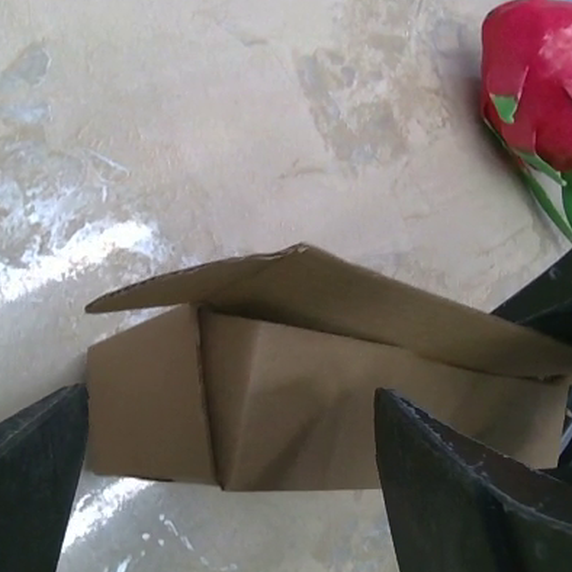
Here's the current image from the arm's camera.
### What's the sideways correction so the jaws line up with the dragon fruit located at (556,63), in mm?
201 millimeters right

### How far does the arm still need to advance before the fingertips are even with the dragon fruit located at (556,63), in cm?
approximately 27.6 centimeters

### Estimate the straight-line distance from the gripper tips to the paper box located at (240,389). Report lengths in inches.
approximately 0.2 inches

